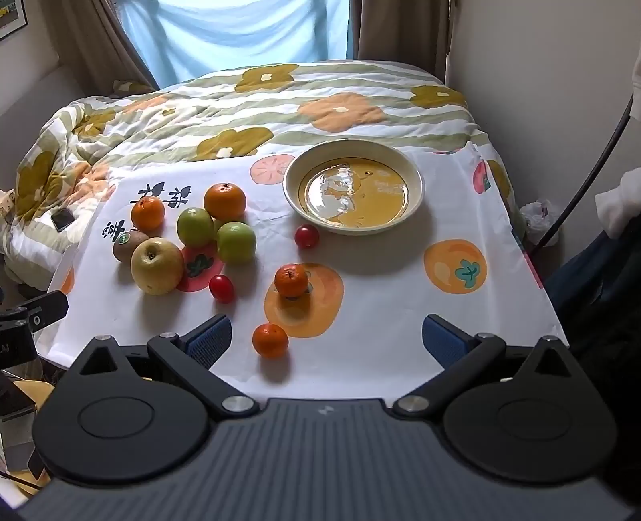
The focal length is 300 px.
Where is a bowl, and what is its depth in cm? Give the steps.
Position in the image: (355, 198)
Endpoints: (283, 181), (423, 192)
Size in pixels = √((423 - 283)² + (192 - 181)²) = 140 px
Real size ≈ 19.8 cm
Depth = focal length × real size / size in pixels = 300 × 19.8 / 140 = 42.4 cm
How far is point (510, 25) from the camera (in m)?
0.68
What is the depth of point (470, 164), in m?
0.46
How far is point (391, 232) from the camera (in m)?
0.39
